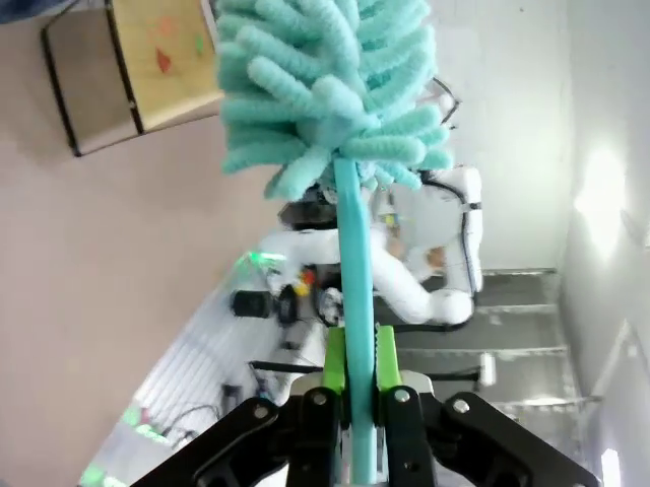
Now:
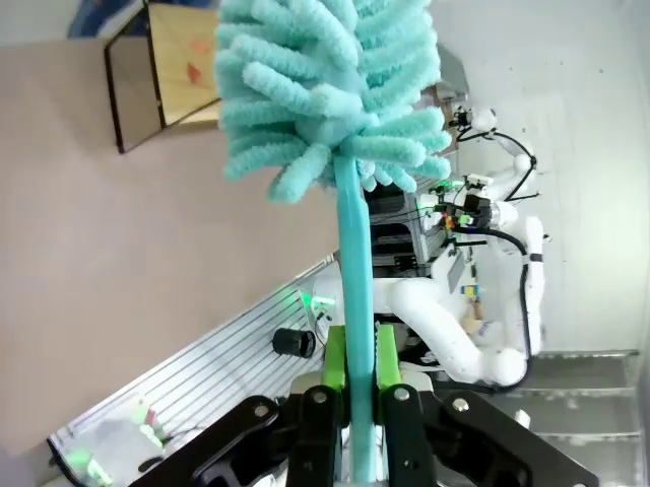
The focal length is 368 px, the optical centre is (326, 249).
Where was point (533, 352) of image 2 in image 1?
[476, 290]
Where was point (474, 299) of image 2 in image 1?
[395, 227]
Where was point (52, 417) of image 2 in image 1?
[74, 461]
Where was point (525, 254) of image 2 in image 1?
[464, 202]
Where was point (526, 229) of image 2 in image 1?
[465, 180]
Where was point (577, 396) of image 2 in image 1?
[499, 313]
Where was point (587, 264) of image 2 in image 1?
[500, 189]
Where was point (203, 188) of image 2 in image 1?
[163, 174]
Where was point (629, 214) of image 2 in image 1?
[542, 143]
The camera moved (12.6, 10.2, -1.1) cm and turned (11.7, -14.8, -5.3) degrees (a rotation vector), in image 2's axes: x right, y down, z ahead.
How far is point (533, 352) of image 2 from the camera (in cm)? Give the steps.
Match in image 1: (476, 290)
Lens distortion: too large to triangulate
Depth ~ 88.9 cm
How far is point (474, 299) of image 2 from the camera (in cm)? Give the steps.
Match in image 1: (395, 227)
Lens distortion: too large to triangulate
Depth ~ 283.6 cm
